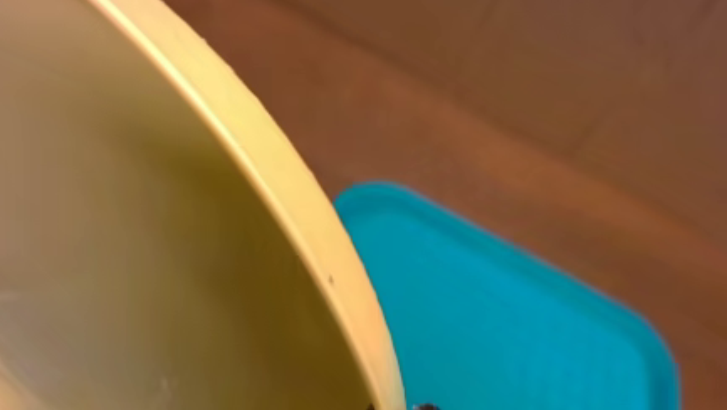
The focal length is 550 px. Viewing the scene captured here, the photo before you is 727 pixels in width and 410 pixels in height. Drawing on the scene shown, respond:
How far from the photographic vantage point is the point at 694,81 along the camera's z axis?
0.462 m

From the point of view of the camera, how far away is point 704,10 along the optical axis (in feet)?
1.391

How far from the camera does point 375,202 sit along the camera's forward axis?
0.417m

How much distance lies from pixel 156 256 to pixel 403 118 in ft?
1.342

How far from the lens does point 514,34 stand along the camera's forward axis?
1.604ft

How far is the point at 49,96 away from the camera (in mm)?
101

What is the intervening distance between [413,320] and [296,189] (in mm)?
313

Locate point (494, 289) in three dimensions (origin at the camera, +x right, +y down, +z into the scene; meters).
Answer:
(0.102, 0.066, 0.414)

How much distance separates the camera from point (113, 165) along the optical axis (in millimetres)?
104

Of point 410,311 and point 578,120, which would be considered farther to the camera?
point 578,120

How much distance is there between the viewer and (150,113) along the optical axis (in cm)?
9.3

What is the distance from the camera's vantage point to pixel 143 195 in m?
0.105

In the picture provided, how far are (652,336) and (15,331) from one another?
44.0cm

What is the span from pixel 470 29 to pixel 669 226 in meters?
0.291

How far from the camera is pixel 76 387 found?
13.4 cm

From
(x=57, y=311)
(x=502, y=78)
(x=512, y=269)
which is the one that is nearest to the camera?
(x=57, y=311)

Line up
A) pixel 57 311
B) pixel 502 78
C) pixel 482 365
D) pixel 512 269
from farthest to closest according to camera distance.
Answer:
pixel 502 78, pixel 512 269, pixel 482 365, pixel 57 311

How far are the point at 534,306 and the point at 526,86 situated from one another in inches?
8.63

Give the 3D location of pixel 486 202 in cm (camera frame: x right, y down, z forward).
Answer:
(10.9, -0.2, 47.4)

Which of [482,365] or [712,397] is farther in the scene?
[712,397]

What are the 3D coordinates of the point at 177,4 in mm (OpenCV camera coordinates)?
(-157, -170, 484)

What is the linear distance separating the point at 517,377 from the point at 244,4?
402 mm

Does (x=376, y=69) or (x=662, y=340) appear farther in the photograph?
(x=376, y=69)
